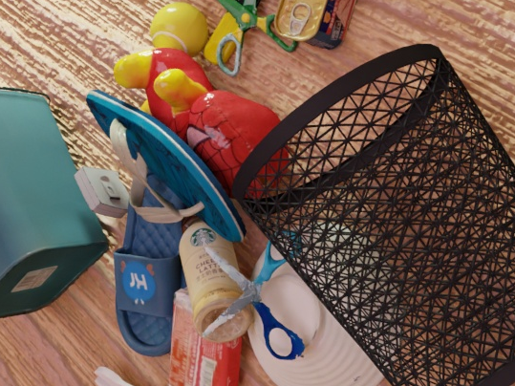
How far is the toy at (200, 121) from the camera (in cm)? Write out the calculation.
Edge pixels: (136, 52), (274, 188)
Actual span across the line of sight ≈ 20.2 cm
Apparent span = sqrt((274 - 136)^2 + (188 - 52)^2) = 194 px
Focal length ≈ 880 px
Distance from the camera = focal length * actual span / apparent span = 880 * 20.2 / 194 = 91.6 cm
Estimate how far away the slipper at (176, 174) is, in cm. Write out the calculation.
Edge pixels: (89, 91), (244, 235)
Actual span across the line of sight ≈ 22.0 cm
Apparent span = sqrt((244 - 89)^2 + (235 - 91)^2) = 212 px
Distance from the camera = focal length * actual span / apparent span = 880 * 22.0 / 212 = 91.3 cm
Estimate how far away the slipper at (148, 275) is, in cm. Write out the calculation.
Edge pixels: (150, 173), (150, 356)
Actual span across the line of sight ≈ 20.3 cm
Apparent span = 356 - 173 = 183 px
Distance from the camera = focal length * actual span / apparent span = 880 * 20.3 / 183 = 97.6 cm
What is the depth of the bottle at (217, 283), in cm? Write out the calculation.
Edge pixels: (196, 220), (229, 341)
Actual span across the line of sight ≈ 12.6 cm
Apparent span = sqrt((229 - 196)^2 + (341 - 220)^2) = 125 px
Distance from the camera = focal length * actual span / apparent span = 880 * 12.6 / 125 = 88.7 cm
